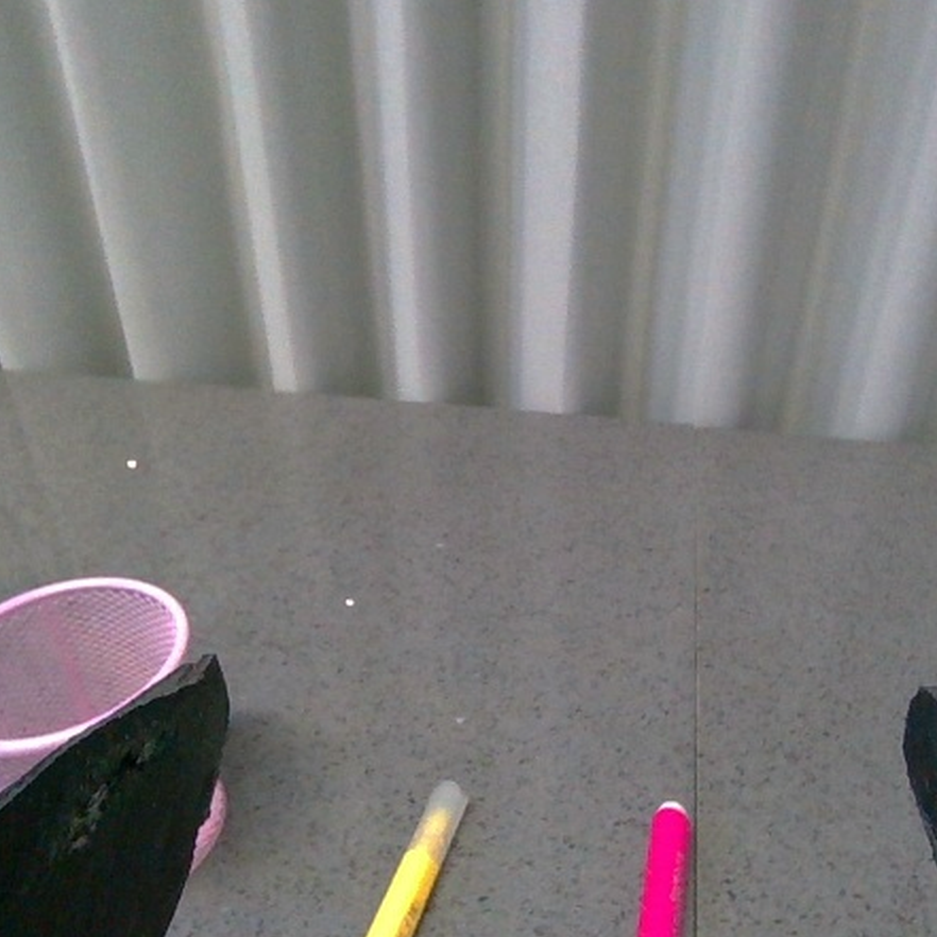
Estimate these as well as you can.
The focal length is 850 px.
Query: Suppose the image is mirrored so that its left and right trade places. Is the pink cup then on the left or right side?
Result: right
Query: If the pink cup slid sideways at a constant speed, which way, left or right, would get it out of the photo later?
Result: right
